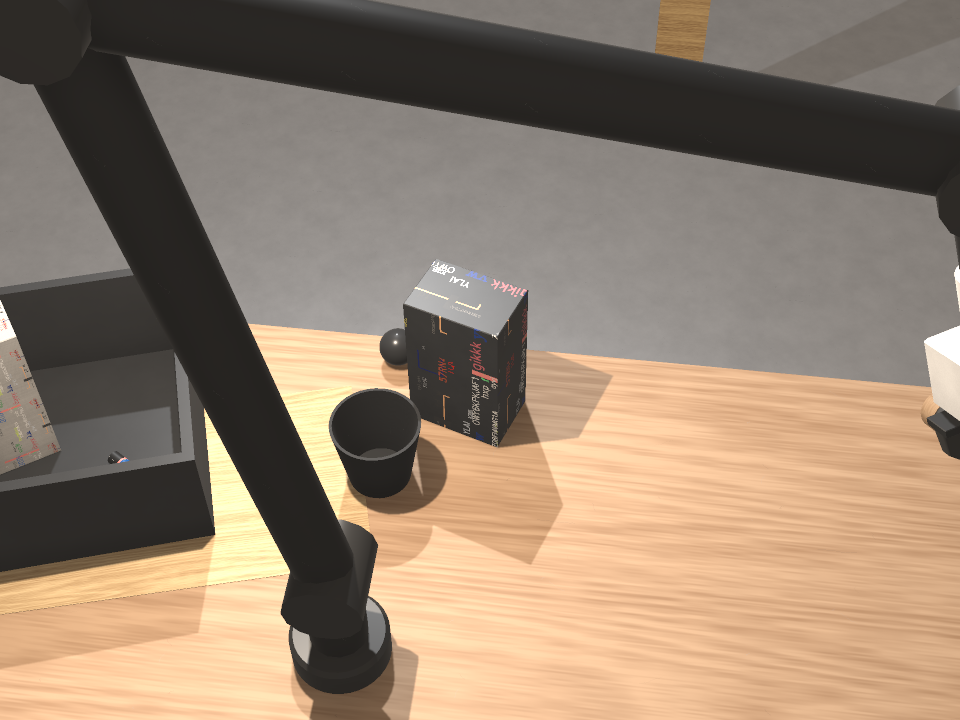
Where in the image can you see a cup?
(376,436)

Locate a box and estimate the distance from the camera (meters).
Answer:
(467, 351), 1.280 meters

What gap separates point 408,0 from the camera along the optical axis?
132.64 inches

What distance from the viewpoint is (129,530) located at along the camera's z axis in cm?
126.9

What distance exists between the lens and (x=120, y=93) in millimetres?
749

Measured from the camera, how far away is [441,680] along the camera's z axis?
1.198 metres

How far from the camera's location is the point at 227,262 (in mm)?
2757

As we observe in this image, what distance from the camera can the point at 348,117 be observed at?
3065 millimetres

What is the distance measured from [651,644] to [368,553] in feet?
0.927

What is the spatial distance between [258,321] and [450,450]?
135.2 centimetres

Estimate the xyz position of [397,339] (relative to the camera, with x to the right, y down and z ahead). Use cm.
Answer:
(-8.7, -2.2, 141.7)

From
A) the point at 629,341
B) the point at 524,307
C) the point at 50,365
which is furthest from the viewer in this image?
the point at 629,341

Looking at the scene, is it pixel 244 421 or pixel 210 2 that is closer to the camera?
pixel 210 2

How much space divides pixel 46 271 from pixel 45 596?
5.288 feet

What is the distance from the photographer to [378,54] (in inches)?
28.55

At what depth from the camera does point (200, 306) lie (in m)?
0.859

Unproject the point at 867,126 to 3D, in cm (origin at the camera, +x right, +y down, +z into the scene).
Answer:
(22.4, -13.5, 77.8)

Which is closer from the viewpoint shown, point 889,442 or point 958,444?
point 958,444

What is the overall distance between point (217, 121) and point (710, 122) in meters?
2.442
